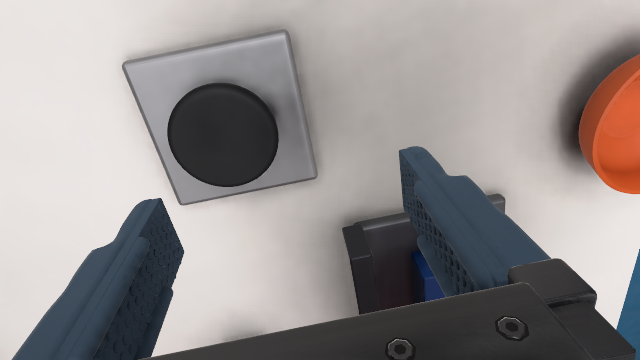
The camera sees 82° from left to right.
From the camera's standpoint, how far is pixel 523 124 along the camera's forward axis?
29.0 centimetres

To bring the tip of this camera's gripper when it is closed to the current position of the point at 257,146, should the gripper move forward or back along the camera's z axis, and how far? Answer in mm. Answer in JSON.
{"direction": "forward", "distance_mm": 87}

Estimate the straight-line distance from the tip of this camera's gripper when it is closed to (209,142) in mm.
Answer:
106

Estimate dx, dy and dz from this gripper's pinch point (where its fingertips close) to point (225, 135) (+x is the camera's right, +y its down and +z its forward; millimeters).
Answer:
(-46, -37, 81)

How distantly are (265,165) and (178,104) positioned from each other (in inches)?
2.56

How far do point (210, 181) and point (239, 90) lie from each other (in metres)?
0.065

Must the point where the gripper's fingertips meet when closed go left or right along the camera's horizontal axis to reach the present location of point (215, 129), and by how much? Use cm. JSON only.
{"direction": "left", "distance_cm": 5.2}

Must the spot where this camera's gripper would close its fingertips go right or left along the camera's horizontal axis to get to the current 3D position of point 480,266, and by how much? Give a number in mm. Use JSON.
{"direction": "right", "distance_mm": 50}

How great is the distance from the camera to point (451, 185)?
0.375ft

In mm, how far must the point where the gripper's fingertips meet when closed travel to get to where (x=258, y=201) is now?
151

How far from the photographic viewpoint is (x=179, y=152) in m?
0.236

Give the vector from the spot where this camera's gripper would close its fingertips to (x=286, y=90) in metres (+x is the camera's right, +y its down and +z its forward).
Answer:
(-0.009, -0.070, 0.098)

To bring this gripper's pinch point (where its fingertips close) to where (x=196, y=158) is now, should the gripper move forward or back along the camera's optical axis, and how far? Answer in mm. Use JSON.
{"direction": "forward", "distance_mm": 87}

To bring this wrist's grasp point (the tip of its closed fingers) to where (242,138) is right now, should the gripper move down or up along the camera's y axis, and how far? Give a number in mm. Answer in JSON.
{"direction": "up", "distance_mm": 36}

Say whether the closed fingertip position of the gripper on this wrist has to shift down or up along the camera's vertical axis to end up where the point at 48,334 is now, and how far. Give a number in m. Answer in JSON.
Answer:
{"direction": "down", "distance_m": 0.027}

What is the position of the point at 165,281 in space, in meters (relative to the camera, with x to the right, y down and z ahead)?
(-0.056, 0.037, 0.134)

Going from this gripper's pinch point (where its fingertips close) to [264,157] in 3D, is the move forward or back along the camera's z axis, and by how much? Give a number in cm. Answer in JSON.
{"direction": "forward", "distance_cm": 9.1}

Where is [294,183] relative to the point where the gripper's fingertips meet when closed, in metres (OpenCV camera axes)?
(-0.007, -0.007, 0.142)

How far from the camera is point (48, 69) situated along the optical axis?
240 millimetres

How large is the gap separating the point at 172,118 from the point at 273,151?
0.065 m
